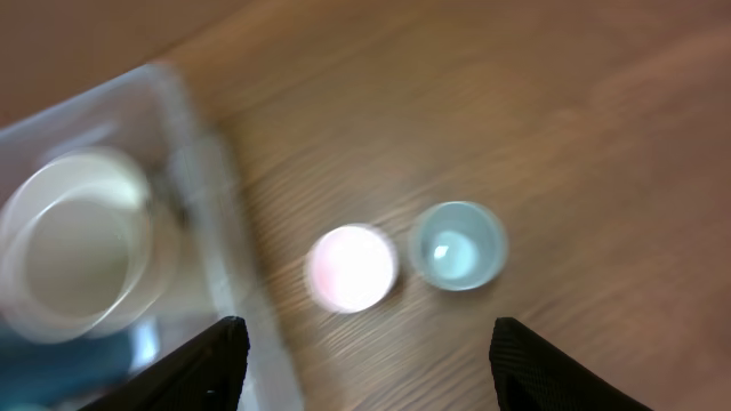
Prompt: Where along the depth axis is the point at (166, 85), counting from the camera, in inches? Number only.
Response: 14.0

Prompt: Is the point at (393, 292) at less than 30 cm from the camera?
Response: No

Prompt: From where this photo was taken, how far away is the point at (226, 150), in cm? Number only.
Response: 48.0

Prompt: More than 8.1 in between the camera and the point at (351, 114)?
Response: Yes

